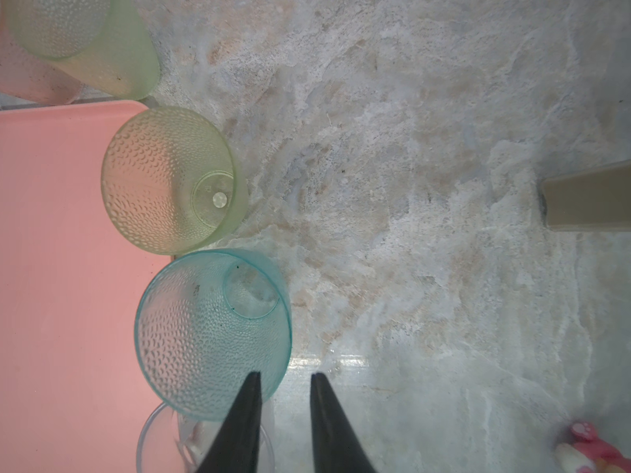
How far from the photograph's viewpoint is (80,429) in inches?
8.96

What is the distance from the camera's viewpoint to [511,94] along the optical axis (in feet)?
0.820

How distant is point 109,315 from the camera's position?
0.227 meters

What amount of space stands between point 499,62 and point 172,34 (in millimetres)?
291

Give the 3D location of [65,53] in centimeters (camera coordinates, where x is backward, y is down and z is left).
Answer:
(-15.1, -10.9, 15.9)

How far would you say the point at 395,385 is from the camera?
249mm

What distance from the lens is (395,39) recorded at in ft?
0.798

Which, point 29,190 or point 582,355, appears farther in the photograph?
point 582,355

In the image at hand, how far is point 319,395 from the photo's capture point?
0.080m

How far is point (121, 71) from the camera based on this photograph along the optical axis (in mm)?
184

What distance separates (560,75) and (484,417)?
28.4cm

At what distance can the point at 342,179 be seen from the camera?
0.242 m

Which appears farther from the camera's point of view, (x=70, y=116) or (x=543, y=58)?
(x=543, y=58)

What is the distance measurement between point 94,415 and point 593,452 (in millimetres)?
424

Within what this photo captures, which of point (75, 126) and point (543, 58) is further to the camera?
point (543, 58)

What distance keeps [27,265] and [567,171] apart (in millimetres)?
492

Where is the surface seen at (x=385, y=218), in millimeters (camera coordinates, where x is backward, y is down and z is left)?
(-245, -15, -60)
